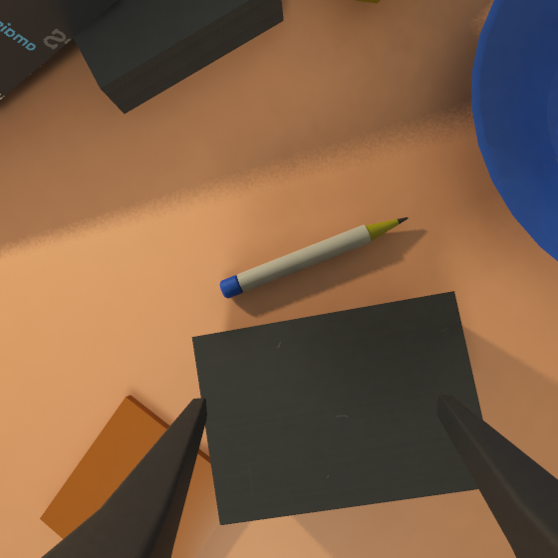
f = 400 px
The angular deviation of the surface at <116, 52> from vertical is 90 deg.
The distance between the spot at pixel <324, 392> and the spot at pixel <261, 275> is 62 mm.
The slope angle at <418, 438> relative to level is 0 deg.
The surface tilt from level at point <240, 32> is 90 deg.
